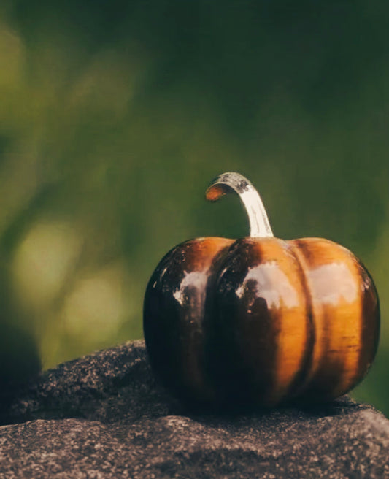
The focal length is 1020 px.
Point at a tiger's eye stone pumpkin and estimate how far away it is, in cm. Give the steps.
Pixel: (260, 317)
Edge pixels: (144, 311), (378, 322)
Size in the image = √((378 - 144)² + (322 - 311)²) = 234 px
Physical size ≈ 3.7 cm
Distance = focal length × physical size / size in the image = 1020 × 3.7 / 234 = 16.1 cm
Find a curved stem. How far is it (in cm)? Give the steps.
Pixel: (246, 199)
Edge pixels: (219, 176), (272, 235)
Size in the image = √((272 - 219)² + (235 - 176)²) = 79 px
Physical size ≈ 1.4 cm
Distance = focal length × physical size / size in the image = 1020 × 1.4 / 79 = 18.1 cm
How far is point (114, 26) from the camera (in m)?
0.21
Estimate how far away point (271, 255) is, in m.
0.16
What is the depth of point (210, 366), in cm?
16.0
